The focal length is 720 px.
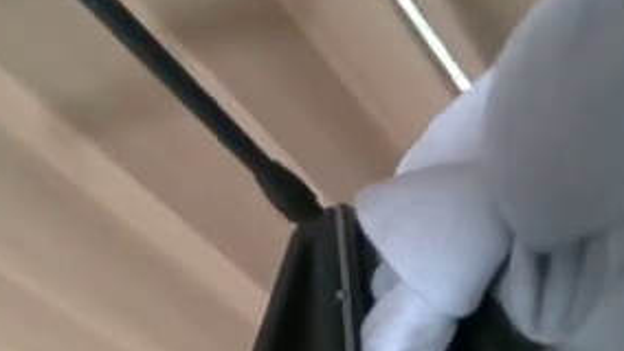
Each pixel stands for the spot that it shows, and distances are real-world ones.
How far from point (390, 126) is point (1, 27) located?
0.419 metres

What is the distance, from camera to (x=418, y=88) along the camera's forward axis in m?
0.808

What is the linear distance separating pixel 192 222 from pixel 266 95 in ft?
0.683

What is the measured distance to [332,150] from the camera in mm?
856

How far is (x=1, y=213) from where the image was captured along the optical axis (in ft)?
2.887

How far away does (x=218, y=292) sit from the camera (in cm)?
99.9

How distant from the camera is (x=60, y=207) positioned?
0.881 m

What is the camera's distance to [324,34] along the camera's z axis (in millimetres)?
757

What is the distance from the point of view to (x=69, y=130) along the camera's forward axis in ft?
2.660

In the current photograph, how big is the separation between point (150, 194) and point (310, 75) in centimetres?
25.1

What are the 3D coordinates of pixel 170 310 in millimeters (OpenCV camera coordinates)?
(-202, 194, 1016)

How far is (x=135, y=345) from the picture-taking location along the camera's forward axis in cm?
105.8

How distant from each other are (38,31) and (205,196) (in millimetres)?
265

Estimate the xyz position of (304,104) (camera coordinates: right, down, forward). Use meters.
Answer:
(-0.007, -0.077, 0.809)

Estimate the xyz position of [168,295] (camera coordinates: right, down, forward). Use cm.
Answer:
(-20.0, 16.8, 99.5)

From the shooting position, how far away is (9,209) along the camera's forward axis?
87.9cm
